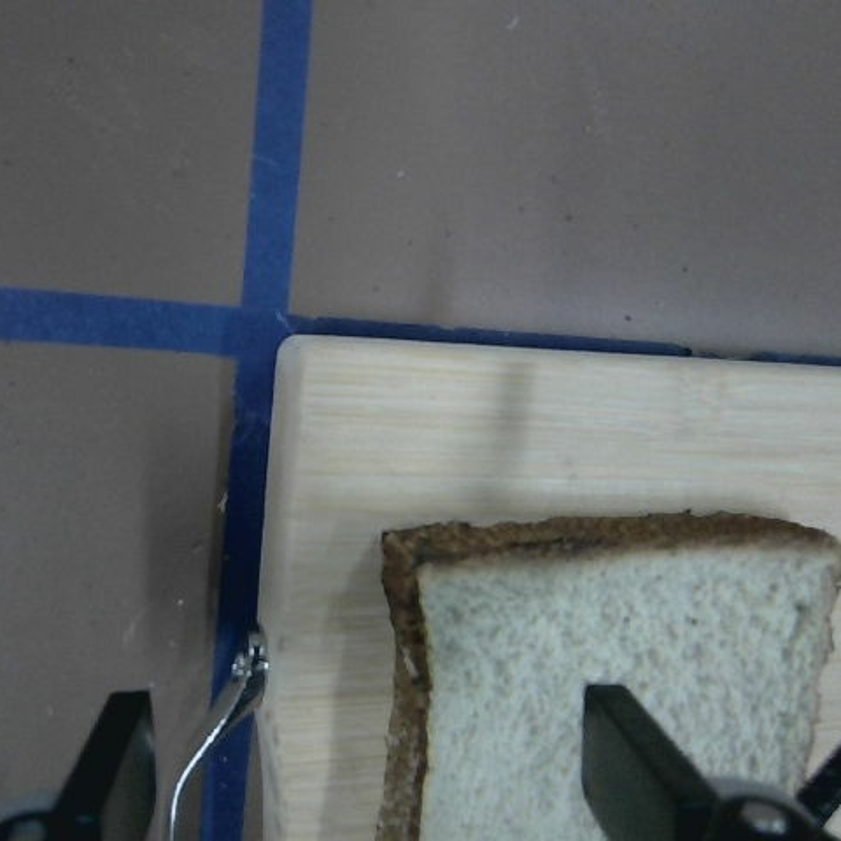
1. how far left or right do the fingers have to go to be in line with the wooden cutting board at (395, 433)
0.6 cm to the right
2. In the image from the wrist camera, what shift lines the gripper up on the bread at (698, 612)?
7.2 cm to the right; 1.5 cm up
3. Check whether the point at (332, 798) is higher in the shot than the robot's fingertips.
no
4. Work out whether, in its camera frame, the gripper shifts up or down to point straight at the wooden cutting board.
up
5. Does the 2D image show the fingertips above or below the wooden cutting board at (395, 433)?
below
